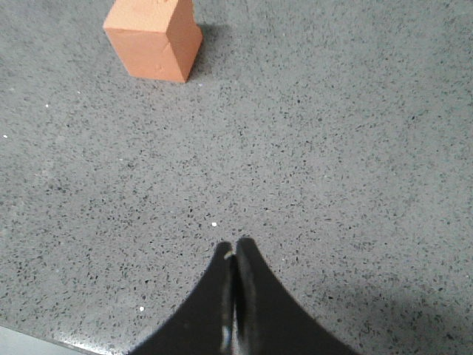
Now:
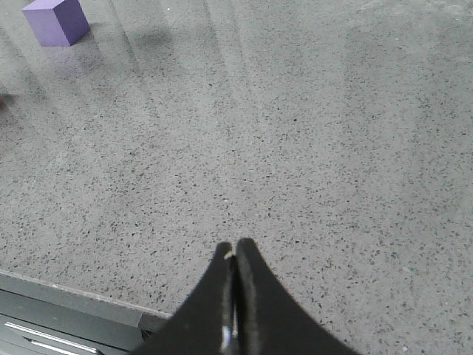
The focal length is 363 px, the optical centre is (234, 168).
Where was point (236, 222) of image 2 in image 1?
hidden
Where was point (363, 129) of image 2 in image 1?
[399, 139]
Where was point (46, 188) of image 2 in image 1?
[37, 213]
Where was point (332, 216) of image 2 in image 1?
[366, 263]
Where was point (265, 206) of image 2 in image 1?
[291, 248]
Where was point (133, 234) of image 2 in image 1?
[146, 282]
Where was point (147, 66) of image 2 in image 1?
hidden
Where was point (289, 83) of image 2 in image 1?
[308, 61]
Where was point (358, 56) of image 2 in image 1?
[392, 20]
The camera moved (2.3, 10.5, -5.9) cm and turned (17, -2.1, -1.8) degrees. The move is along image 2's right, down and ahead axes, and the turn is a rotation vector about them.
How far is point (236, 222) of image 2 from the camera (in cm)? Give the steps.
Match in image 1: hidden, so can't triangulate
Depth by eye ~ 29.0 cm
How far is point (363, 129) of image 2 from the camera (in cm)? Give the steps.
Match in image 1: (399, 139)
Lens distortion: small
With the camera's turn undone = (399, 139) rotated by (-17, 2.1, 1.8) degrees = (419, 254)
Disparity in y = 254 - 129 = 125 px
Pixels from centre = 254 - 168 = 86 px
Depth = (focal length * move down - pixels from centre * move ahead) / disparity = (363 * 10.5 - 86 * (-5.9)) / 125 = (3811.5 - (-507.4)) / 125 = 4318.9 / 125 = 34.6 cm
